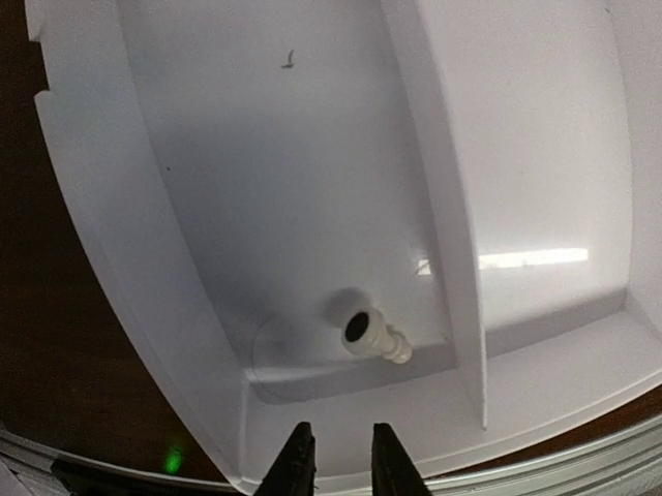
Prompt: how far away is the spot at pixel column 311, row 144 from the camera in this shot
(in cm) Tell me briefly.
Response: Around 9.5 centimetres.

Prompt: Is it the case that the spot at pixel column 569, row 440 lies farther from the camera than the spot at pixel column 597, row 135?
Response: yes

Prompt: Quick one: depth of the spot at pixel column 200, row 291? (in cm) Answer in a sentence.
Response: The spot at pixel column 200, row 291 sits about 10.9 centimetres away.

Prompt: What's the distance to the spot at pixel column 37, row 212 from the camera position? (in cm) Tell me briefly.
Response: Somewhere near 10.6 centimetres.

Prompt: Find out if the spot at pixel column 579, row 364 is farther than 20 centimetres from the camera
Response: no

